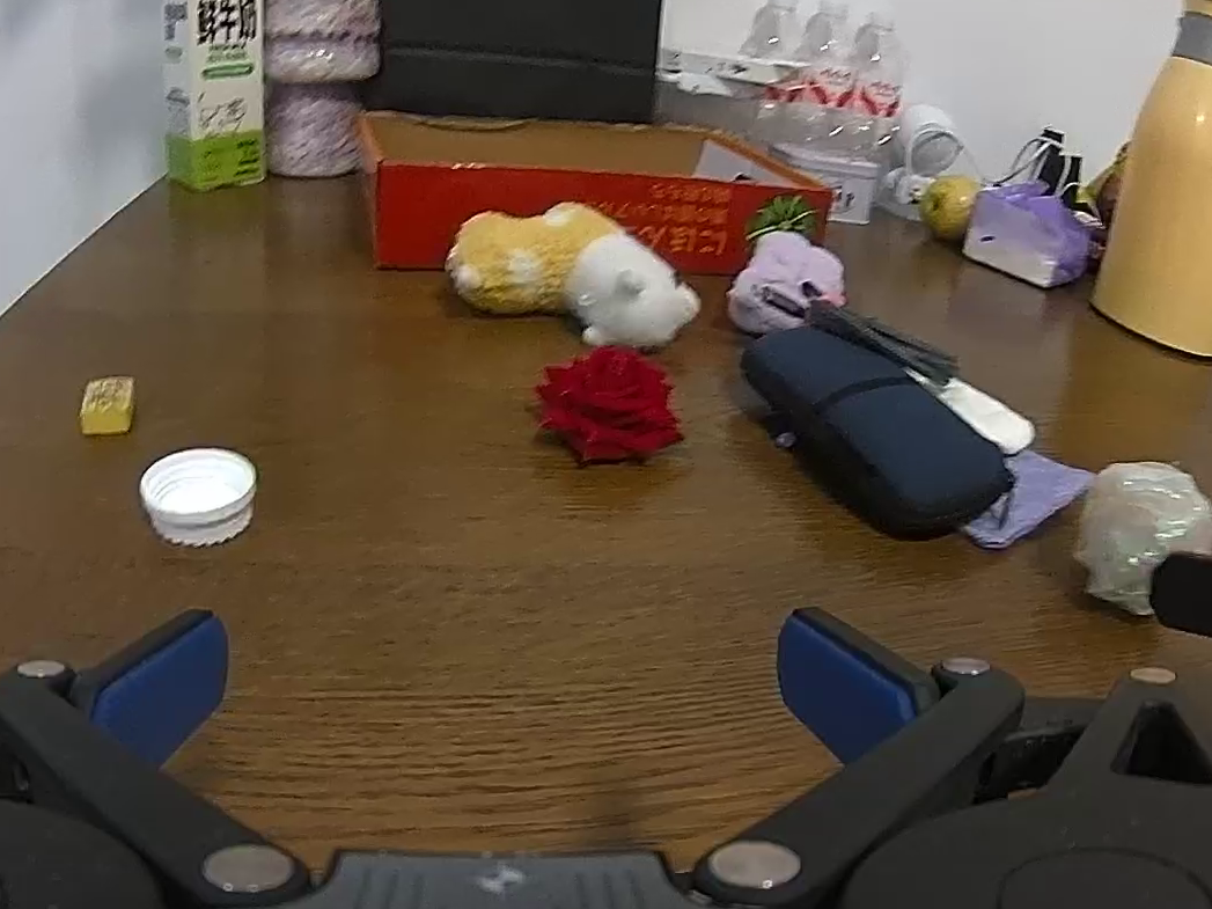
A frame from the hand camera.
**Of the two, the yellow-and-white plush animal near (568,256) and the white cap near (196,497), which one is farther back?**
yellow-and-white plush animal

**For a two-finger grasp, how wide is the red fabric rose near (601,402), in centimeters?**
5.5

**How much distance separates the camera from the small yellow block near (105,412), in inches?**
13.3

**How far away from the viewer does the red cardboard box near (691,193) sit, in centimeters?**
56.3

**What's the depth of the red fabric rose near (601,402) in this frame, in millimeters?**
346

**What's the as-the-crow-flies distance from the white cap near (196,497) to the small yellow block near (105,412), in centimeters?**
8.9

